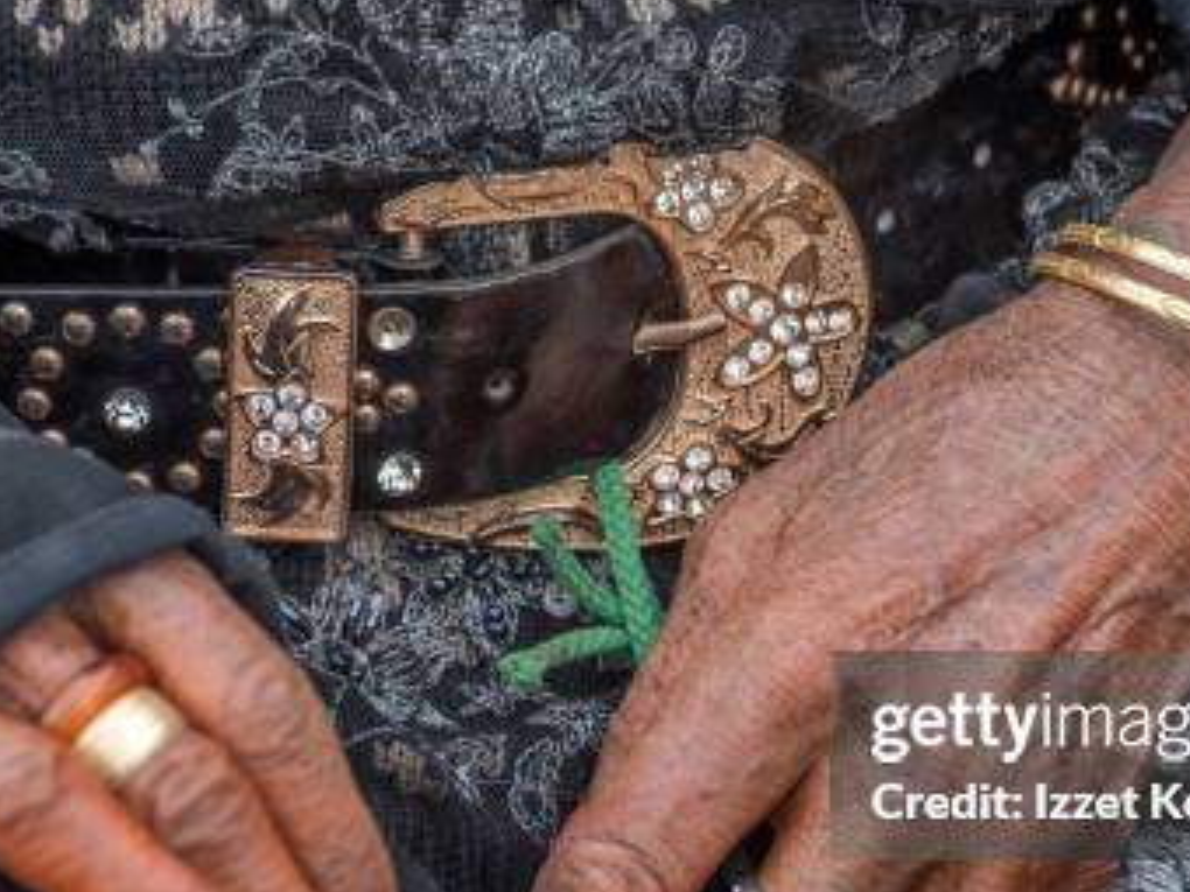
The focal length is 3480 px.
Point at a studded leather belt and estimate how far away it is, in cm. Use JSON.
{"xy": [425, 351], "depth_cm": 52.0}
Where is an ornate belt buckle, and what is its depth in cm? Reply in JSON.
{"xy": [715, 337], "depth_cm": 53.7}
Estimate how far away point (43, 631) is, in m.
0.44
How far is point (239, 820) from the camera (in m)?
0.43
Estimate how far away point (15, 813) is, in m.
0.42
